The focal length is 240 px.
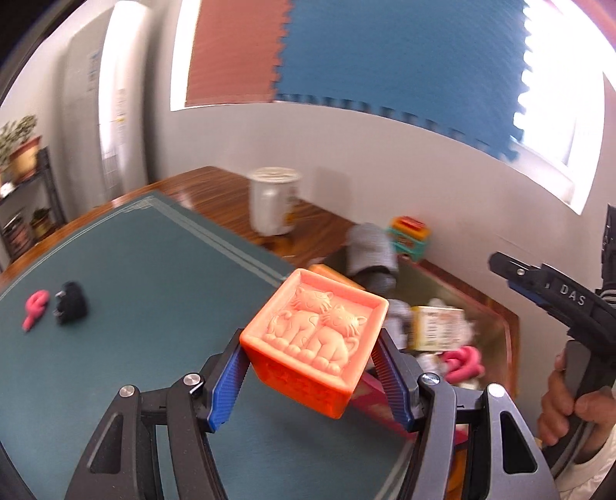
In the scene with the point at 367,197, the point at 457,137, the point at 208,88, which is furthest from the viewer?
the point at 208,88

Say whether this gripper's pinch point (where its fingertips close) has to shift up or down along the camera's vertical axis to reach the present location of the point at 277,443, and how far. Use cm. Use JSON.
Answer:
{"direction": "down", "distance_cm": 11.4}

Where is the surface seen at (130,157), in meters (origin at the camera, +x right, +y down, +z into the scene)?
(-0.969, -0.606, 0.885)

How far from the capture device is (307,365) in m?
0.09

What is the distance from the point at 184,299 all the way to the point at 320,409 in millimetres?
241

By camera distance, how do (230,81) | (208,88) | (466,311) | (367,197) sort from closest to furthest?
(466,311) < (367,197) < (230,81) < (208,88)

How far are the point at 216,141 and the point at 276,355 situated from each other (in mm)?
797

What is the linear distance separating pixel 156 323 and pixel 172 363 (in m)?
0.06

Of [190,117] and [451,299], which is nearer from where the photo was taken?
[451,299]

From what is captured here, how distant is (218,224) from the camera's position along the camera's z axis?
411 millimetres

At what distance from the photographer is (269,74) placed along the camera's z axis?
448 millimetres

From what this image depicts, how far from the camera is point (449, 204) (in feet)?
1.09

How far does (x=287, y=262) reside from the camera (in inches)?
13.77

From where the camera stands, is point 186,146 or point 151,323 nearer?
point 151,323

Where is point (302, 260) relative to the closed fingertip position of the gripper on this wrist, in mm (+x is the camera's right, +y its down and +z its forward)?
(-13, -50, 233)

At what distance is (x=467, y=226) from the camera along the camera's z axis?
1.073 feet

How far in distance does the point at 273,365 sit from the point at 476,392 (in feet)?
0.27

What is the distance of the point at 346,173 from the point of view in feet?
1.44

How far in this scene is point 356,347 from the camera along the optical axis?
0.09 meters

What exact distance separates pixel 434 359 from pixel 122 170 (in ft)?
4.68

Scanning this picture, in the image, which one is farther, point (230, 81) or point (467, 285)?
point (230, 81)

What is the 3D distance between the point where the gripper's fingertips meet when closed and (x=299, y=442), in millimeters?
120

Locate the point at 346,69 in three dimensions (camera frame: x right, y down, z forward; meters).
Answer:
(0.071, -0.409, 0.349)

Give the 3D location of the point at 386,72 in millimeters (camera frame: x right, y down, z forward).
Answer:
(139, -368, 309)

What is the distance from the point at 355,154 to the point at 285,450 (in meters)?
0.46

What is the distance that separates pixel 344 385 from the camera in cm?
8.0

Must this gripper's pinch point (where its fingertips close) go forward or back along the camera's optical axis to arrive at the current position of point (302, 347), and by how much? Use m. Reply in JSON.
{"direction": "back", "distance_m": 0.038}
